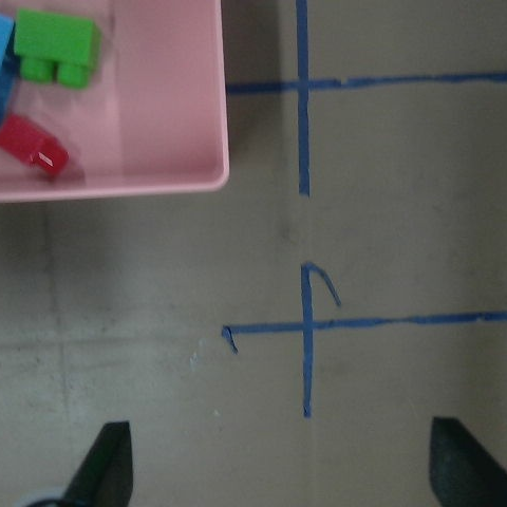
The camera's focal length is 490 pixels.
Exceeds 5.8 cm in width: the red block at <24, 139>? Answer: No
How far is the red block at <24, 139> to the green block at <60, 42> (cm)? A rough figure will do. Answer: 9
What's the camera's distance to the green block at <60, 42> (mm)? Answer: 411
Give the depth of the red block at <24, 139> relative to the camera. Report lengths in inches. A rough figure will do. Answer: 17
